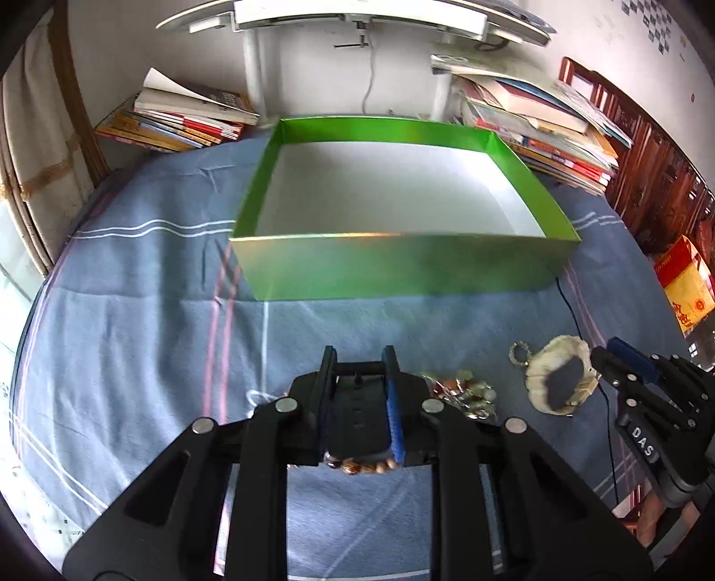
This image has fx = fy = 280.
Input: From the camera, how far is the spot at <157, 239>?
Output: 24.4cm
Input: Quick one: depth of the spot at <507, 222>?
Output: 28.6cm
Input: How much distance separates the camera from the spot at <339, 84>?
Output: 44.2cm
